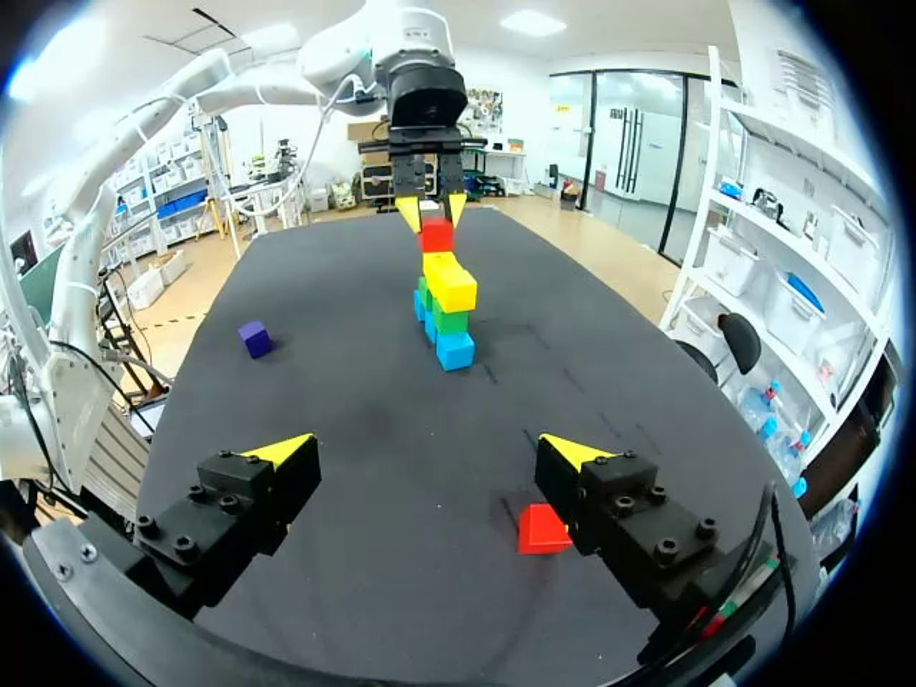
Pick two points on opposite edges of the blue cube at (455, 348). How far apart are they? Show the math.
Actual size ≈ 3.5 cm
Endpoints: (453, 334), (458, 368)
Apparent size = √((458 − 453)² + (368 − 334)²) = 34 px
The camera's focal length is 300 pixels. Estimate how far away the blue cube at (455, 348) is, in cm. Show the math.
Distance from the camera = focal length × actual size ÷ apparent size = 300 × 3.5 ÷ 34 = 30.9 cm
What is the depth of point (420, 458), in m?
0.228
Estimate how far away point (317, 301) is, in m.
0.413
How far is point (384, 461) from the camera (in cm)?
22.5
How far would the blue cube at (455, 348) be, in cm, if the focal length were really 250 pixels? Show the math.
Distance from the camera = focal length × actual size ÷ apparent size = 250 × 3.5 ÷ 34 = 25.7 cm
